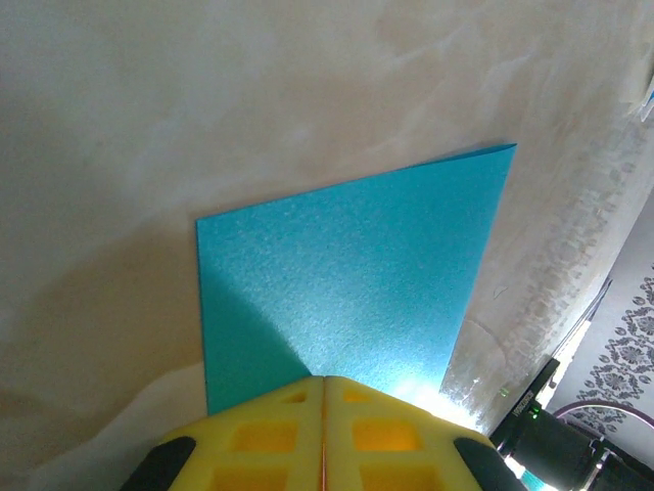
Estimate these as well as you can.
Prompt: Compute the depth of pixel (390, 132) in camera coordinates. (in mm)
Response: approx. 74 millimeters

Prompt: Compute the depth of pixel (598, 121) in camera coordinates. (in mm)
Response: approx. 172 millimeters

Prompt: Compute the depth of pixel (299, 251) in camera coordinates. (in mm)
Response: approx. 69 millimeters

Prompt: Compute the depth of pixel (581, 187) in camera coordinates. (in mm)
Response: approx. 204 millimeters

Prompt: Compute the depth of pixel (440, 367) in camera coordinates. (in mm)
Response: approx. 158 millimeters

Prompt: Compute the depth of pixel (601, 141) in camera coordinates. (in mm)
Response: approx. 192 millimeters

